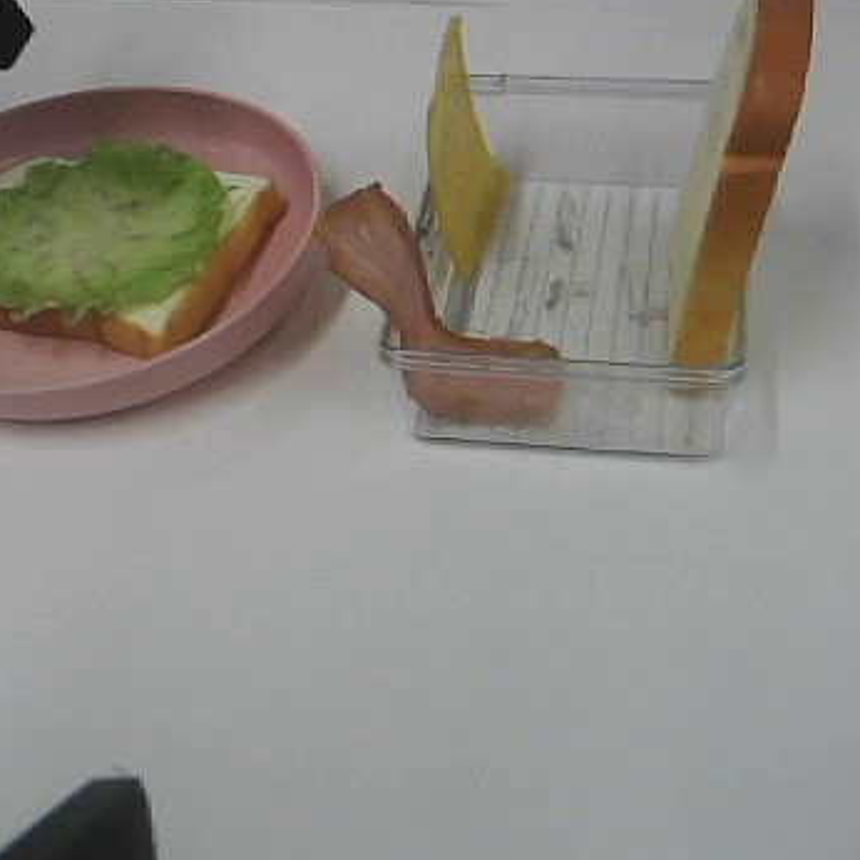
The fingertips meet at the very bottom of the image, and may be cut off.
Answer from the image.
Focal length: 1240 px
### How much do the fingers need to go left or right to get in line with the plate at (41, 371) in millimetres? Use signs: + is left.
+182

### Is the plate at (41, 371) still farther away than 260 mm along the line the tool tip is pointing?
yes

